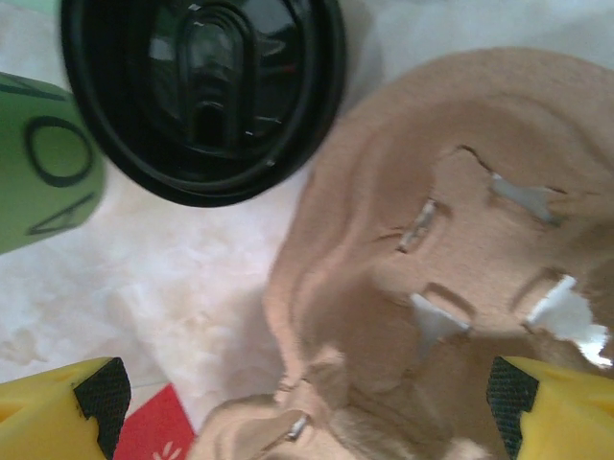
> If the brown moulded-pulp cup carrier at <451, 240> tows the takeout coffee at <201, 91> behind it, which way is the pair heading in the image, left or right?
Right
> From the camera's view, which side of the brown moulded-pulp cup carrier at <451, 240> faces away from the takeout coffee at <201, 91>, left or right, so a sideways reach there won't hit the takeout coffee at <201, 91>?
Right
